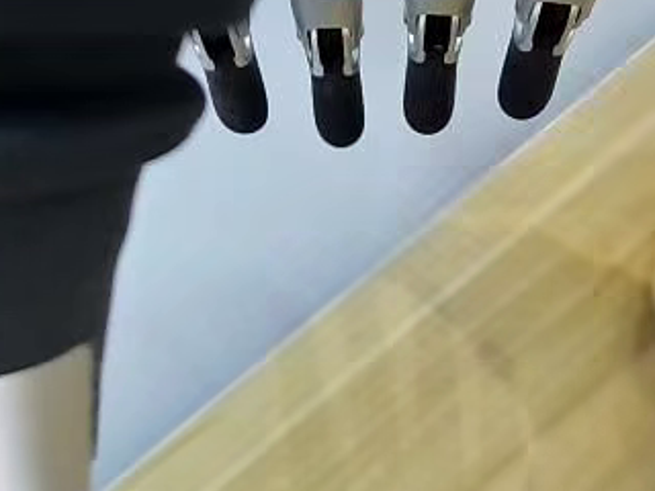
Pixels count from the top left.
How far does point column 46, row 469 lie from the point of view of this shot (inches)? Roughly 2.8 in from the viewpoint.
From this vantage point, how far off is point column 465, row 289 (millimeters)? Around 254 mm.
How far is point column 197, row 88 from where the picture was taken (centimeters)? Estimated at 6.1 cm.
